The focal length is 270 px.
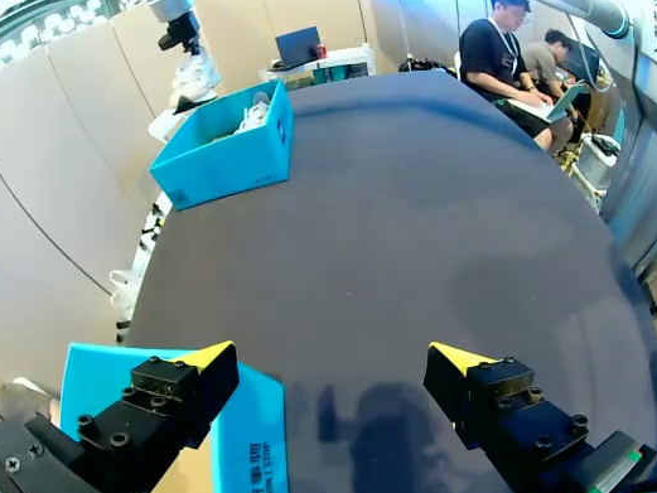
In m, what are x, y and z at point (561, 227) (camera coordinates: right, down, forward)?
(0.420, -0.034, 0.343)

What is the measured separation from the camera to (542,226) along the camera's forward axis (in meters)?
0.356

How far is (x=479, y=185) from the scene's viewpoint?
0.442 m

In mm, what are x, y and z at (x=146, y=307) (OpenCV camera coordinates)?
(-357, 119, 427)

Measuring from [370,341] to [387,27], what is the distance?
2.355 metres

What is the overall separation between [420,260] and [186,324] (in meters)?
0.388

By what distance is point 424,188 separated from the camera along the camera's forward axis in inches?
18.29

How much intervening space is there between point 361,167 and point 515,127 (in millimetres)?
475

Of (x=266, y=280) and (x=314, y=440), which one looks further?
(x=266, y=280)

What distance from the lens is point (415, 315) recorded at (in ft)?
1.066

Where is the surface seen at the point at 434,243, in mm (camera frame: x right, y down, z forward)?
(162, -4, 386)

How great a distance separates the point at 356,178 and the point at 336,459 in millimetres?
476

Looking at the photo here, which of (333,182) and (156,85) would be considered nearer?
(333,182)

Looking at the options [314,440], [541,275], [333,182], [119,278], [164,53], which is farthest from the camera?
[164,53]

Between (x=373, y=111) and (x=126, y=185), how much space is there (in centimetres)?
196.6

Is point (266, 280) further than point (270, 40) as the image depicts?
No

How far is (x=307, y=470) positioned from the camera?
0.227m

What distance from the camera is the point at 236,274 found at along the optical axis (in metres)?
0.429

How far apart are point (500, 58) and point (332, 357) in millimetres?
1622

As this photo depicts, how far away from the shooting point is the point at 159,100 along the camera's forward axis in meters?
1.894

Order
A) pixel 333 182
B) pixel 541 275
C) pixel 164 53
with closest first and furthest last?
pixel 541 275
pixel 333 182
pixel 164 53

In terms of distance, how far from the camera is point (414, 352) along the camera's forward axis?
0.972ft

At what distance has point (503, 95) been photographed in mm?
1004
